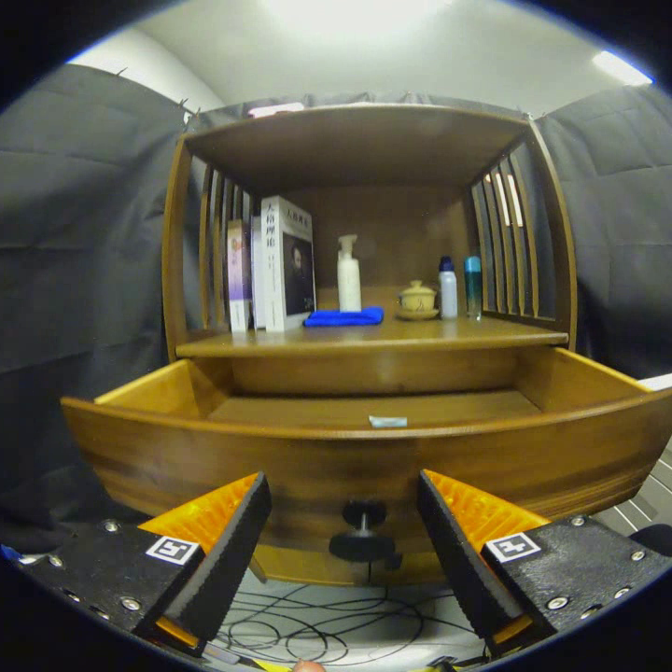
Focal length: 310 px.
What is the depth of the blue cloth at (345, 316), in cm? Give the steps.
True span ≈ 14.0 cm
Opposite edges: (306, 319), (382, 314)
Apparent span = √((382 − 306)² + (319 − 314)²) = 76 px
Distance = focal length × true span ÷ apparent span = 310 × 14.0 ÷ 76 = 57.1 cm
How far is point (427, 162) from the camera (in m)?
0.49
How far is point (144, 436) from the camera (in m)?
0.18
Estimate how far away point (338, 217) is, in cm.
65.5
